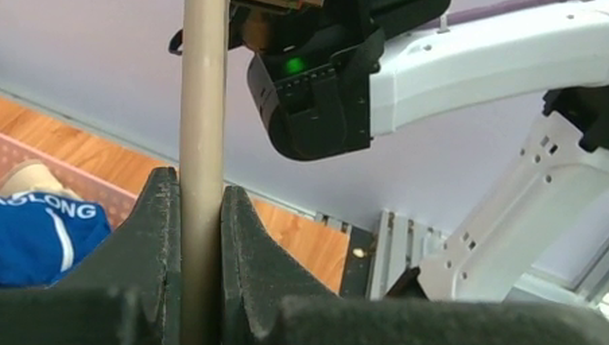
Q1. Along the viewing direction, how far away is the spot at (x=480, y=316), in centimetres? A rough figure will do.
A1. 4 centimetres.

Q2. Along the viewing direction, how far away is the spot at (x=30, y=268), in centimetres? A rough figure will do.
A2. 51 centimetres.

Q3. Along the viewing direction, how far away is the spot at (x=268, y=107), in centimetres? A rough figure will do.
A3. 36 centimetres.

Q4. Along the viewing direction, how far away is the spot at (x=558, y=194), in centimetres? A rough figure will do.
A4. 46 centimetres.

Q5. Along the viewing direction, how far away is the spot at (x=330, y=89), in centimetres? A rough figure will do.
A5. 34 centimetres.

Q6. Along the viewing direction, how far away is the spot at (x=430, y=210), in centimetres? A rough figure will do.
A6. 90 centimetres.

